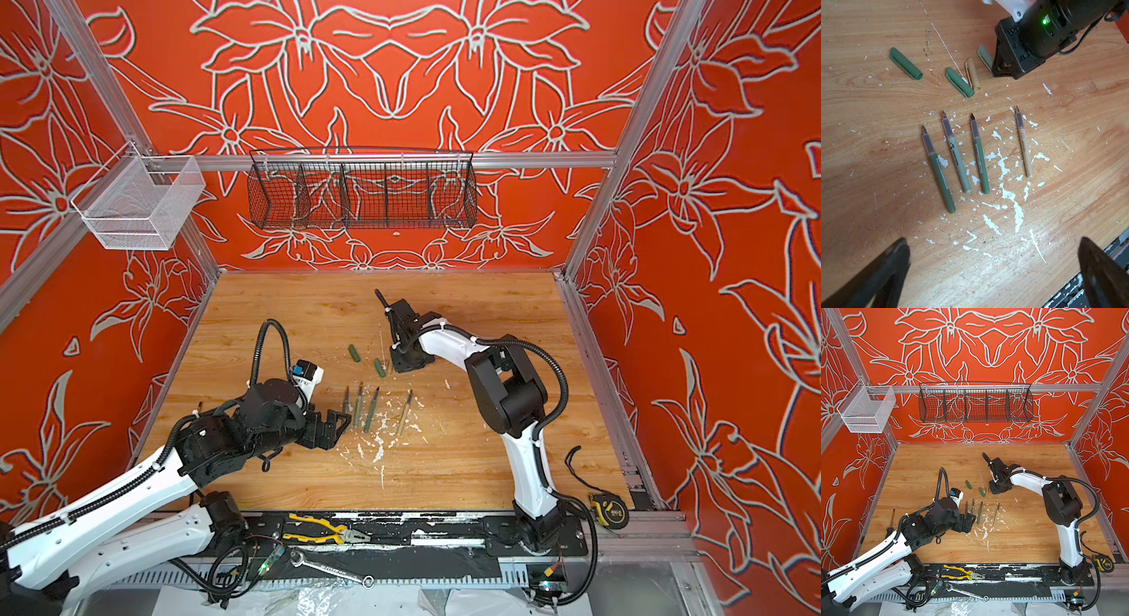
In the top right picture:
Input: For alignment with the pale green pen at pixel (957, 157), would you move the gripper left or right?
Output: Horizontally, the pale green pen at pixel (957, 157) is offset from the gripper to the left.
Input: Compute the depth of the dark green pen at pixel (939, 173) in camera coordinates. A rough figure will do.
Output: The depth at the dark green pen at pixel (939, 173) is 239 millimeters.
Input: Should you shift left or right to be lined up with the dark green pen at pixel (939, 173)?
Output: The dark green pen at pixel (939, 173) is positioned to the gripper's left.
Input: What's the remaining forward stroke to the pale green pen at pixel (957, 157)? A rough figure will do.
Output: Ignoring sideways offset, the pale green pen at pixel (957, 157) is ahead of the fingertips along the gripper's pointing direction by 160 millimeters.
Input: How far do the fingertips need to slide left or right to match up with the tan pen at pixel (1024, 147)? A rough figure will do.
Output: Taken left-right from the claw, the tan pen at pixel (1024, 147) is located 57 millimeters right.
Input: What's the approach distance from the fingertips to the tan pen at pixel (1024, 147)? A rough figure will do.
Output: To be level with the tan pen at pixel (1024, 147), the gripper must still advance 202 millimeters.
